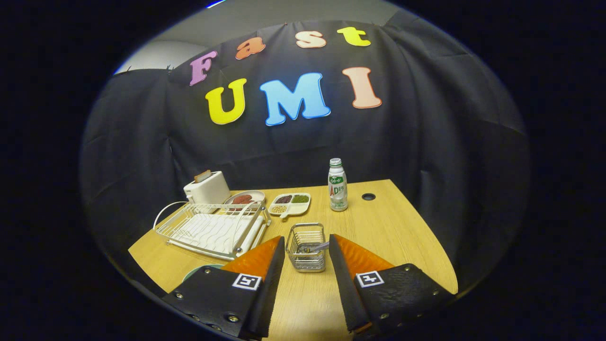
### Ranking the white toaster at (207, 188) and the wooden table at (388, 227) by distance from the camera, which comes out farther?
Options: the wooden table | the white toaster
the white toaster

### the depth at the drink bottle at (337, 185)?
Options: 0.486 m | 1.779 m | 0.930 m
0.486 m

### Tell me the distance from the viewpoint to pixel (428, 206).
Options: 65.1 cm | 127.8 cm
65.1 cm

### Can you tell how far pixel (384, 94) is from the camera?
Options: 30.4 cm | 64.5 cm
64.5 cm

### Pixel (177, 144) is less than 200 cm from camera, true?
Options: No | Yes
Yes

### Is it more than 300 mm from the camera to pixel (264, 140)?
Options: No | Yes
Yes

